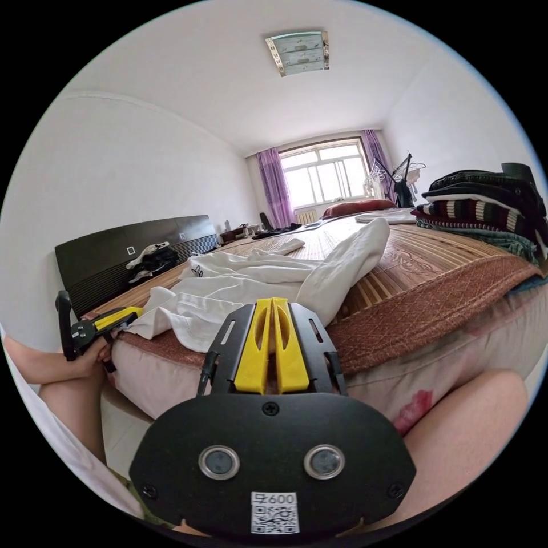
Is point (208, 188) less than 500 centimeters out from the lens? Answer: yes
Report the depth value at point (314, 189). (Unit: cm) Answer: 446 centimeters
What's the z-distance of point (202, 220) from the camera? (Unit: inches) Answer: 98 inches
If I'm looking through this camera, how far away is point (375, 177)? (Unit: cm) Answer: 263 centimeters
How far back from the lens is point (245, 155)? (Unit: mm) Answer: 4211 millimeters
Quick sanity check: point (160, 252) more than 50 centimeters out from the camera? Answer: yes
